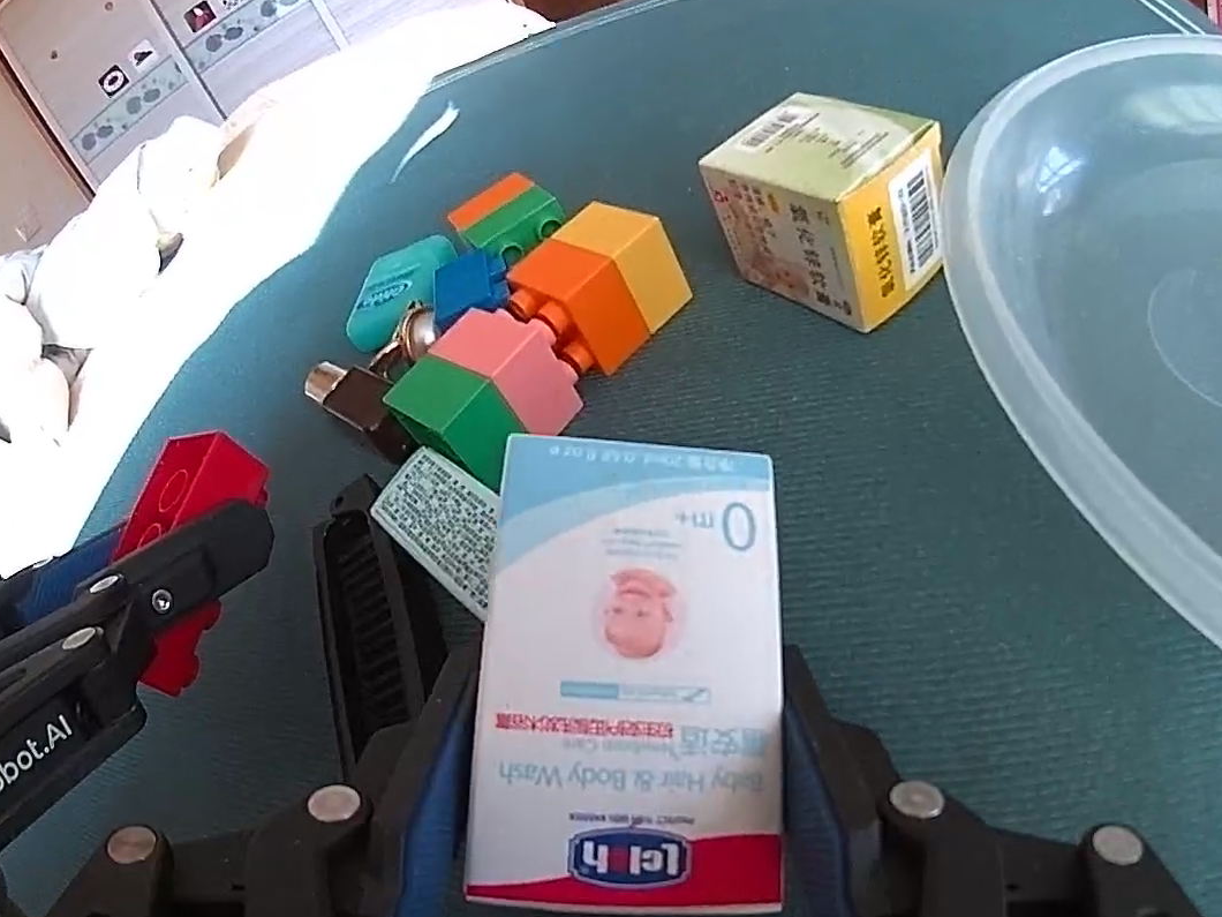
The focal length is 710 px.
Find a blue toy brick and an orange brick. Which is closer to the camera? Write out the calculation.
Blue toy brick: at (472, 278), depth ≈ 20.4 cm
Orange brick: at (574, 288), depth ≈ 18.0 cm
Compare the depths: 18.0 < 20.4
Answer: orange brick
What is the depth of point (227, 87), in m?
2.524
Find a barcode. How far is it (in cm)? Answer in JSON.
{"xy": [913, 195], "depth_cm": 15.3}
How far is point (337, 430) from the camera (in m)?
0.236
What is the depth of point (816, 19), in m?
0.323
